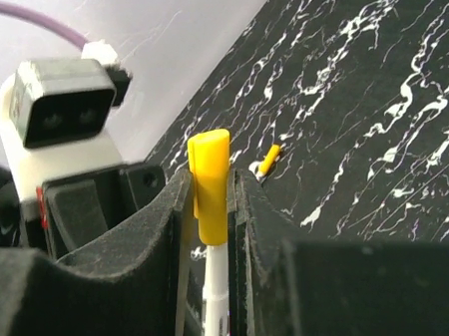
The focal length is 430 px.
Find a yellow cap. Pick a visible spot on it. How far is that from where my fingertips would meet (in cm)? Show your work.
Where the fingertips would meet: pixel (211, 178), depth: about 14.9 cm
Yellow cap: pixel (210, 143), depth: about 14.0 cm
Forward = object depth - fingertip depth = 14.0 - 14.9 = -0.9 cm
Right of the fingertips: about 0.0 cm
Down from the fingertips: about -1.2 cm
Distance = sqrt(forward^2 + right^2 + down^2) = sqrt((-0.9)^2 + 0.0^2 + (-1.2)^2) = 1.5 cm
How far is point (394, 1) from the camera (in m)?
0.61
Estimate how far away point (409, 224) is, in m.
0.41
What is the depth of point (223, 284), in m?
0.16
